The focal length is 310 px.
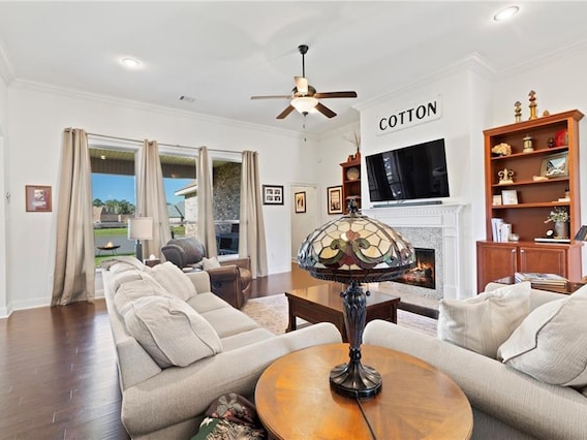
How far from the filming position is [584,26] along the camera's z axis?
3338 mm

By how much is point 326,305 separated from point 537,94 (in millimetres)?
3951

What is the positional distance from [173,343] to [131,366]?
0.52ft

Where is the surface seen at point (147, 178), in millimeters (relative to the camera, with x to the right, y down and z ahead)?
(-2437, -698, 5297)

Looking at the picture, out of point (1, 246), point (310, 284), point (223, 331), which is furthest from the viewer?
point (310, 284)

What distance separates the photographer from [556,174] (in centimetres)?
365

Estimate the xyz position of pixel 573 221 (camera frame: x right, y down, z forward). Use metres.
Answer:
(3.10, 0.02, 3.42)

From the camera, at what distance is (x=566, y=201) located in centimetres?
350

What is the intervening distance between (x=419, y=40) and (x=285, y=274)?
4.80 metres

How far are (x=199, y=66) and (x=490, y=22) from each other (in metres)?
3.42

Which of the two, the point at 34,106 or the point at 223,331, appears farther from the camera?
the point at 34,106

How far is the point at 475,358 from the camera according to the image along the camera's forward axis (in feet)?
3.93

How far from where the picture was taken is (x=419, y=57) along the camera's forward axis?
3.96 metres

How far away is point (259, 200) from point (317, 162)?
6.65ft

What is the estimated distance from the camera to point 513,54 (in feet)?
12.8

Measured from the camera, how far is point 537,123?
3690 mm

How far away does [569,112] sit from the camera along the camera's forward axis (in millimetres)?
3421

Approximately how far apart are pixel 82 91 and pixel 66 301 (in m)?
3.14

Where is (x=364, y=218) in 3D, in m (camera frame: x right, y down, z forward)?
(0.25, -0.01, 1.09)

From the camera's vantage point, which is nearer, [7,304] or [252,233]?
[7,304]

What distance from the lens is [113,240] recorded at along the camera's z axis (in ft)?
17.5

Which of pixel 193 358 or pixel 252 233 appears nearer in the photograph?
pixel 193 358

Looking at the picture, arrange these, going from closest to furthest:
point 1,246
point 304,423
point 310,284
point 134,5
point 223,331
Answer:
point 304,423
point 223,331
point 134,5
point 1,246
point 310,284
